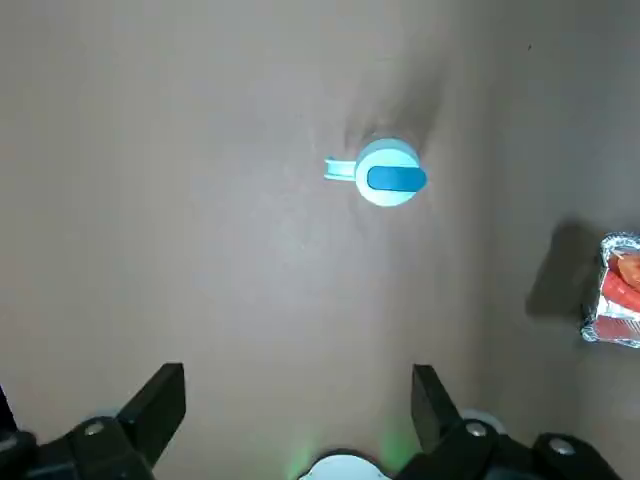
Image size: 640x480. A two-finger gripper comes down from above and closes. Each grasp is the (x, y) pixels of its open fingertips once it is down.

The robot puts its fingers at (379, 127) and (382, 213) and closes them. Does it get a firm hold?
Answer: Yes

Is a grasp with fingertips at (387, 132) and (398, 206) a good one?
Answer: Yes

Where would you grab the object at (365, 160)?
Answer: [[347, 185], [429, 155]]

